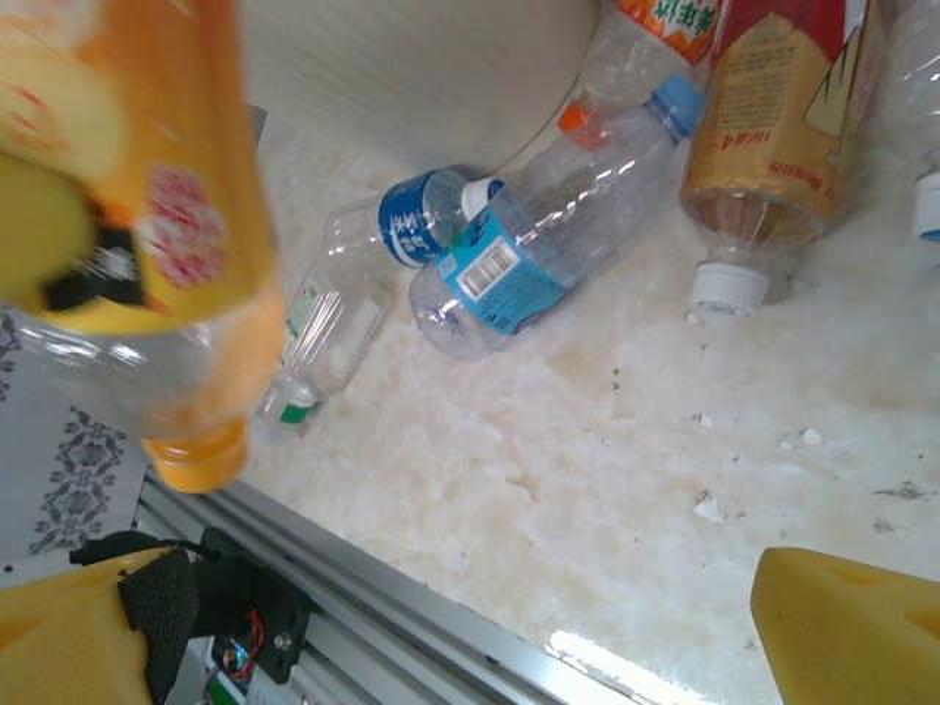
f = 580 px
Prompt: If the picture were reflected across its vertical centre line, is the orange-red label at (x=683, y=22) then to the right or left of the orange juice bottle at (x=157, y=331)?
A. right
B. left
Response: B

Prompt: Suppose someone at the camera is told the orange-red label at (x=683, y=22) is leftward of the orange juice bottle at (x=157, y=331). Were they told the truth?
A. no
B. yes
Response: A

